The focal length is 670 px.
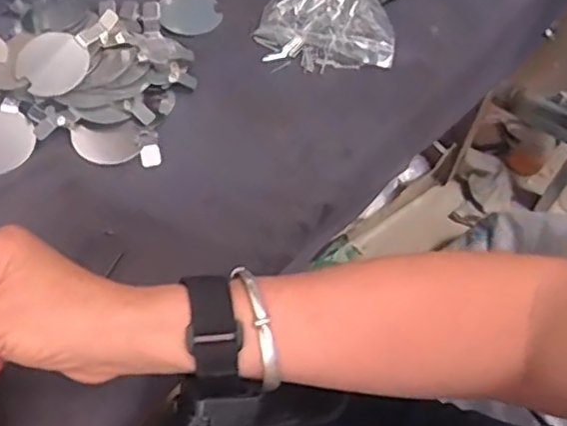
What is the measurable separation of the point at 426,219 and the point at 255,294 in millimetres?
791

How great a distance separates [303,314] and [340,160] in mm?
169

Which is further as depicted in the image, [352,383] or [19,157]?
[19,157]

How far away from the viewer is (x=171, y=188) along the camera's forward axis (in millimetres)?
456

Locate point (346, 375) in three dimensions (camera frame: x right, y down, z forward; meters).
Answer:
(0.030, 0.081, 0.345)

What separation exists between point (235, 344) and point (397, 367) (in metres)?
0.081

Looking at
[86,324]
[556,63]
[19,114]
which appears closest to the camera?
[86,324]

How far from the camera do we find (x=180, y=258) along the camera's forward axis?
0.427 metres

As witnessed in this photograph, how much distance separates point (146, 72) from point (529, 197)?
0.756 metres

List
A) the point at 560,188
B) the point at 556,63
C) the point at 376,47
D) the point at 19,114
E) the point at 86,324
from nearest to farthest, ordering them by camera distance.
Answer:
1. the point at 86,324
2. the point at 19,114
3. the point at 376,47
4. the point at 560,188
5. the point at 556,63

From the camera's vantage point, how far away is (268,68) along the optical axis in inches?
20.51

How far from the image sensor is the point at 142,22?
0.517 meters

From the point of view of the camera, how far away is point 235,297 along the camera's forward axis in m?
0.336

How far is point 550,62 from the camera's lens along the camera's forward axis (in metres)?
1.253

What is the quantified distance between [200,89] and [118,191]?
0.354 ft

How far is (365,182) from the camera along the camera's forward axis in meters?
0.490

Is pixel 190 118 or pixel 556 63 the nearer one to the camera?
pixel 190 118

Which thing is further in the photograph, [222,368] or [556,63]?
[556,63]

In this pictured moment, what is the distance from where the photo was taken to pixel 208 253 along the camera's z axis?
1.409 feet

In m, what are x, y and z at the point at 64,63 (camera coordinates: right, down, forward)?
(-0.162, -0.111, 0.474)

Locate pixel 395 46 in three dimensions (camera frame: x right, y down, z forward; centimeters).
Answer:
(8.6, -13.0, 52.9)

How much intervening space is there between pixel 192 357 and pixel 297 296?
2.40 inches

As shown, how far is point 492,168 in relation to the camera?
1.043m
